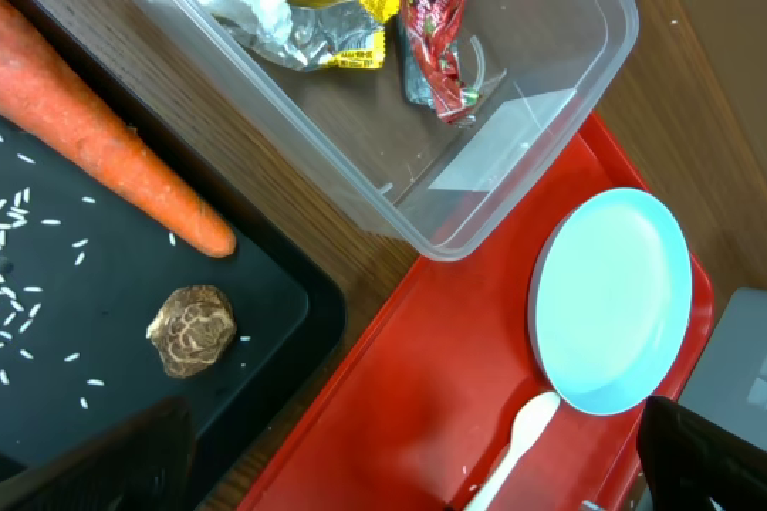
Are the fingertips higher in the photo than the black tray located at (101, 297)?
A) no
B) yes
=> A
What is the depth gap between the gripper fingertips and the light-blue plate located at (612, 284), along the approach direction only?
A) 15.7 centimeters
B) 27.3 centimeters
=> B
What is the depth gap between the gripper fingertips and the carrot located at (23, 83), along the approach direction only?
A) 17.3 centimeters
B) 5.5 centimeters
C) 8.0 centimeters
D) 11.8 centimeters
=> D
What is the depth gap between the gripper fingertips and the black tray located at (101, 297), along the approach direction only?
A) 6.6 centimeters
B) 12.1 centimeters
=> B
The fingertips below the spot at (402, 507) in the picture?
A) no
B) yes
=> A
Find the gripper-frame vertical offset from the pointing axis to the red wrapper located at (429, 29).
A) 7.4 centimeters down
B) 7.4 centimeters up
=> B
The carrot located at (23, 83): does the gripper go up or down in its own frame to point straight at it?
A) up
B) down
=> A
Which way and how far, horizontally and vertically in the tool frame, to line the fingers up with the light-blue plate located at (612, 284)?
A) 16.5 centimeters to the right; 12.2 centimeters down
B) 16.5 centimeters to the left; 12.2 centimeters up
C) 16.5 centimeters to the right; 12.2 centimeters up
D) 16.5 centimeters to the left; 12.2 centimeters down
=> A
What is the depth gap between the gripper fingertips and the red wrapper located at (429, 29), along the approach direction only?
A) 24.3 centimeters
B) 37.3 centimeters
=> A
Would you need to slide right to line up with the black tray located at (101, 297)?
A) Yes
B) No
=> B
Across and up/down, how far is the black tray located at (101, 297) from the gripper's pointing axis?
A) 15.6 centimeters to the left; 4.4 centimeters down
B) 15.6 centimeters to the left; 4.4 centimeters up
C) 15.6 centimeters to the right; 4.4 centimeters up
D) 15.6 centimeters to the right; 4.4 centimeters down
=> A
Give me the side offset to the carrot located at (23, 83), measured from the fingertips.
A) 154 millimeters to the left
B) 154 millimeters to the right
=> A
